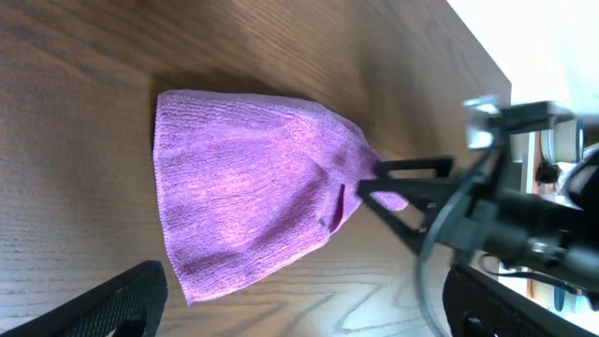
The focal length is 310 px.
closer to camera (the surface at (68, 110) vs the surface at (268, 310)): The surface at (68, 110).
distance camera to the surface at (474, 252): 0.222 m.
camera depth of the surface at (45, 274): 0.194 m.
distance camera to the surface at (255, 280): 0.295 m.
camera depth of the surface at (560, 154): 1.166 m.
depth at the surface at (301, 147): 0.319 m.
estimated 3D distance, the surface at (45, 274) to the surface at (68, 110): 0.107 m.
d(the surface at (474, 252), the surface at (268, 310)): 0.207 m.
